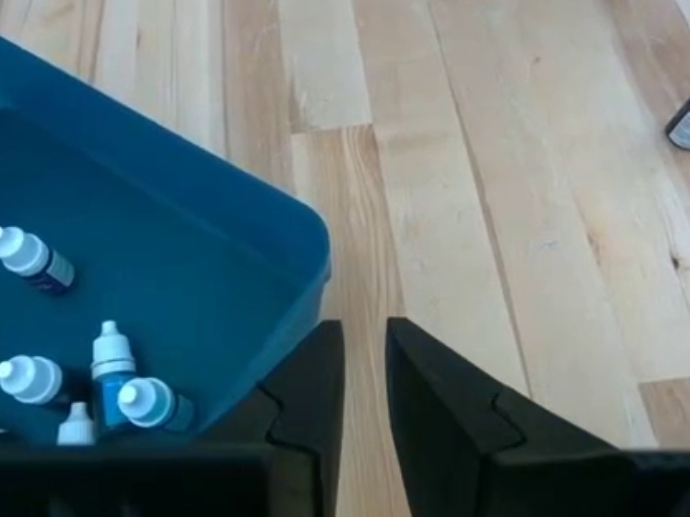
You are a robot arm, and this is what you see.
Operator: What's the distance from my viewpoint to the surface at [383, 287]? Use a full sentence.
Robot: From the lens, the surface at [383, 287] is about 246 millimetres away.
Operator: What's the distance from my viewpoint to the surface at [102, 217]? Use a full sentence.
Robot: From the lens, the surface at [102, 217] is about 267 millimetres away.
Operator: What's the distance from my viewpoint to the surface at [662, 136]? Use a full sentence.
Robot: From the lens, the surface at [662, 136] is about 271 millimetres away.
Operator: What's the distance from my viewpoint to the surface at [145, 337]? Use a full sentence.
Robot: From the lens, the surface at [145, 337] is about 241 millimetres away.
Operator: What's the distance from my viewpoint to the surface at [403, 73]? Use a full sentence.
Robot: From the lens, the surface at [403, 73] is about 294 millimetres away.
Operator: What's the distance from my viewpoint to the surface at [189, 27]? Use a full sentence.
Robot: From the lens, the surface at [189, 27] is about 316 millimetres away.
